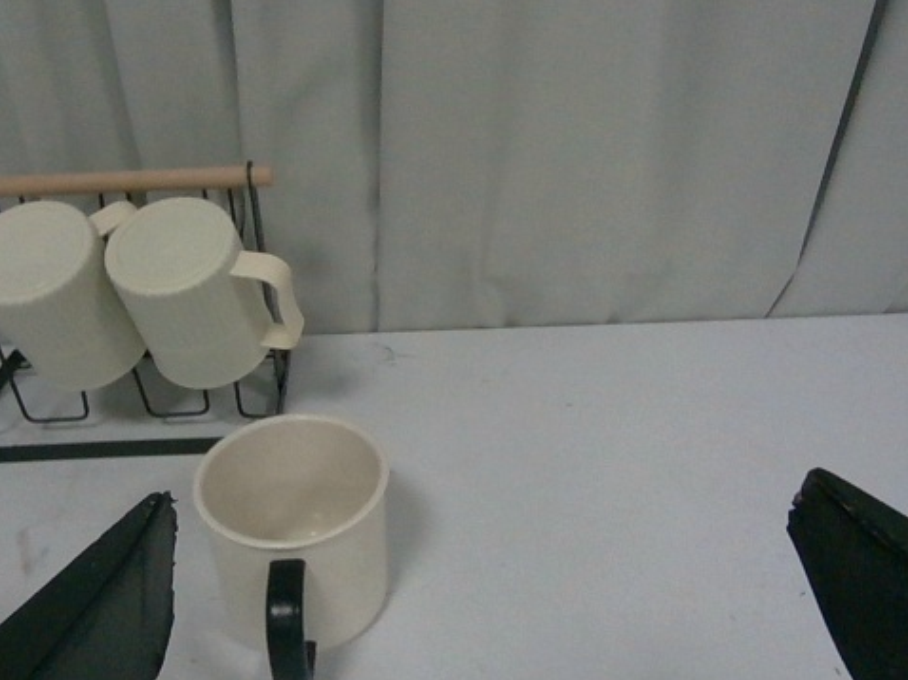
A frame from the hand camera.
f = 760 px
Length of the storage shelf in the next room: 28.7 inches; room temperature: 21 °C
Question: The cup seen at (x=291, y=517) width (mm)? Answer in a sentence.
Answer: The physical width of the cup seen at (x=291, y=517) comes out to 80 millimeters.

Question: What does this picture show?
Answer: It shows a white table with a mug standing on it and more mugs on a wire rack, seen from between two dark gripper jaws.

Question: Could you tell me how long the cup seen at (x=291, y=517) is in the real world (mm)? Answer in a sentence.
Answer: The estimate for the length of the cup seen at (x=291, y=517) is 118 millimeters.

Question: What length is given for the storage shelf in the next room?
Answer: The storage shelf's length is given as 28.7 inches.

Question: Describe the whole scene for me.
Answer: A cream mug stands upright on a white table, with the dark jaws of a gripper at the left and right edges of the view. Behind it on the left, two pale mugs rest upside down on a black wire rack with a wooden bar. A light grey curtain hangs across the background.

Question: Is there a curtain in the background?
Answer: Yes, there is.

